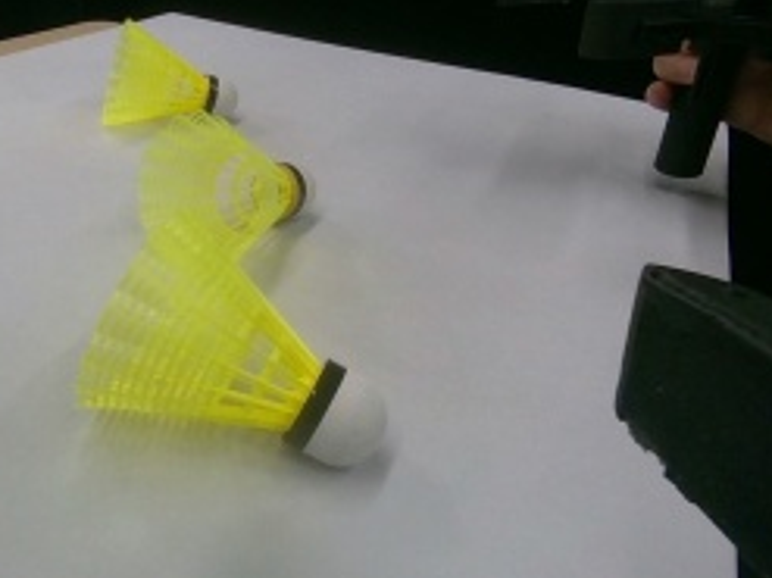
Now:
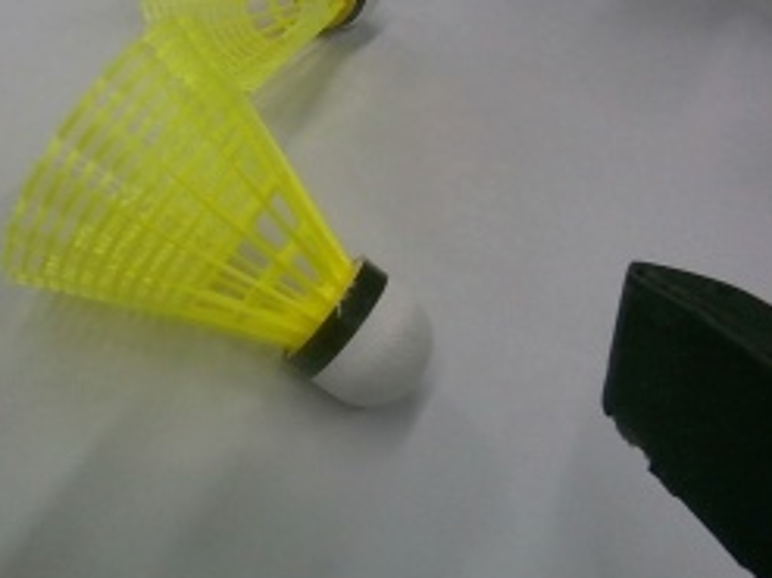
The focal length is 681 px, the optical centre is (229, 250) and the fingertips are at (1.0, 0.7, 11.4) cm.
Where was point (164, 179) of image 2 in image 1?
[189, 311]
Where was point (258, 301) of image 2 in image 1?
[260, 393]
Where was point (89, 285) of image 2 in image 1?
[139, 396]
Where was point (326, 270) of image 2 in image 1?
[302, 365]
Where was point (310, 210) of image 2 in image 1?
[286, 326]
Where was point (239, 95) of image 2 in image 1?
[229, 254]
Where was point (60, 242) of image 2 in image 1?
[122, 361]
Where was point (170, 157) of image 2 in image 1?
[191, 297]
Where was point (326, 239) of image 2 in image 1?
[300, 345]
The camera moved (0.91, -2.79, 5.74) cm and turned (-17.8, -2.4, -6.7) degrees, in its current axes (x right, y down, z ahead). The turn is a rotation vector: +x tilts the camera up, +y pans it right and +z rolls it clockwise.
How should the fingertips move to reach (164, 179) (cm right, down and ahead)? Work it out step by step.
Same point in image 1: (189, 311)
Lens distortion: small
Corrected for the turn = (189, 311) rotated by (17.8, 2.4, 6.7) degrees = (223, 94)
Shift in y = 94 - 179 = -85 px
Pixels from centre = 94 - 250 = -156 px
Depth = (focal length × move down - pixels from centre × move ahead) / shift = (681 × (-2.79) - (-156) × 5.74) / (-85) = (-1899.99 - (-895.44)) / (-85) = -1004.55 / (-85) = 11.8 cm
Right of the camera = (x - centre x) × depth / focal length = (164 - 229) × 11.8 / 681 = -1.1 cm
Down from the camera = (y - centre y) × depth / focal length = (179 - 250) × 11.8 / 681 = -1.2 cm
From the fingertips = (right, down, depth) - fingertips = (-1.1, -1.2, 11.8) - (1.0, 0.7, 11.4) = (-2.1, -1.9, 0.4) cm
Between the fingers? maybe
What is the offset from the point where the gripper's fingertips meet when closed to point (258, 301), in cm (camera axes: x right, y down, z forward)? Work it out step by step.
Same point in image 1: (260, 393)
Lens distortion: small
Corrected for the turn = (260, 393) rotated by (17.8, 2.4, 6.7) degrees = (284, 184)
Shift in y = 184 - 301 = -117 px
Pixels from centre = 184 - 250 = -66 px
Depth = (focal length × move down - pixels from centre × move ahead) / shift = (681 × (-2.79) - (-66) × 5.74) / (-117) = (-1899.99 - (-378.84)) / (-117) = -1521.15 / (-117) = 13.0 cm
Right of the camera = (x - centre x) × depth / focal length = (258 - 229) × 13.0 / 681 = 0.6 cm
Down from the camera = (y - centre y) × depth / focal length = (301 - 250) × 13.0 / 681 = 1.0 cm
From the fingertips = (right, down, depth) - fingertips = (0.6, 1.0, 13.0) - (1.0, 0.7, 11.4) = (-0.4, 0.3, 1.6) cm
Between the fingers? no
